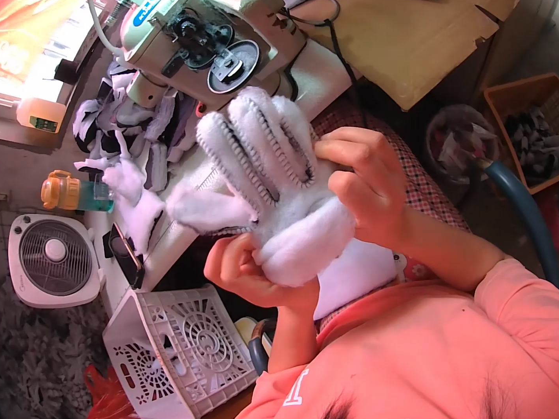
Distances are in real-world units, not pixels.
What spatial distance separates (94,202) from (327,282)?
66.9 cm

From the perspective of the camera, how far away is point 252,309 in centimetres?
63.0

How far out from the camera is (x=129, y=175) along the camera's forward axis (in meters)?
0.454

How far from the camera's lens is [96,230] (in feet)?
2.213

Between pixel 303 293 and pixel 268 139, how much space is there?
0.153 meters

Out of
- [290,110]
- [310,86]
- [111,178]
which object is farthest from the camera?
[111,178]

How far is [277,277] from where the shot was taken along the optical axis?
0.669ft

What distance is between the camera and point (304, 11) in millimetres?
309

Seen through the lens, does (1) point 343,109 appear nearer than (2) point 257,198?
No

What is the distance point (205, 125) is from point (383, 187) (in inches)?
5.62

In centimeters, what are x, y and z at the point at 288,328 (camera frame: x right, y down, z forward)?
(0.8, 15.1, 28.0)

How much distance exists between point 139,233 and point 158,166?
14.0 centimetres

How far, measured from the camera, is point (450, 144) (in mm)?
572

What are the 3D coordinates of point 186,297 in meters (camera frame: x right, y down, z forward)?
(-0.254, 0.236, 0.587)

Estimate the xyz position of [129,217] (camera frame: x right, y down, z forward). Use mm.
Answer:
(-325, 19, 446)

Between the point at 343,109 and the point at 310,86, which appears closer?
the point at 310,86

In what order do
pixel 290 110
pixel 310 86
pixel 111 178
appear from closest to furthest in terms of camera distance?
pixel 290 110
pixel 310 86
pixel 111 178

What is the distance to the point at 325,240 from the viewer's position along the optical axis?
18.2cm

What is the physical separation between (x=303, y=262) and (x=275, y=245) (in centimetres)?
2.6

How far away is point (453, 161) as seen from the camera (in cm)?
59.0

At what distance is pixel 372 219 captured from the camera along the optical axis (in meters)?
0.167

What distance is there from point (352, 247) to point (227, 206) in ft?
0.858
